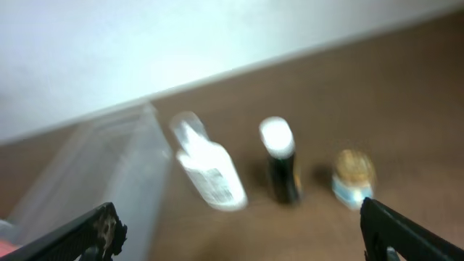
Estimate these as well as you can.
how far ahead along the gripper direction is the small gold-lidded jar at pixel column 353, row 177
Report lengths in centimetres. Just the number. 13.9
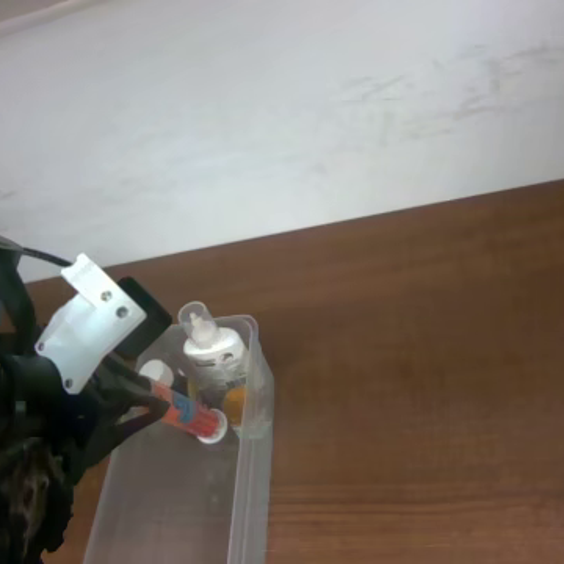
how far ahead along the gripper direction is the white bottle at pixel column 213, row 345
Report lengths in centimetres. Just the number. 37.8
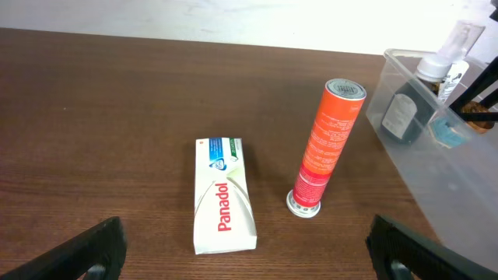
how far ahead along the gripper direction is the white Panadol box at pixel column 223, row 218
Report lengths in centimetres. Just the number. 9.0
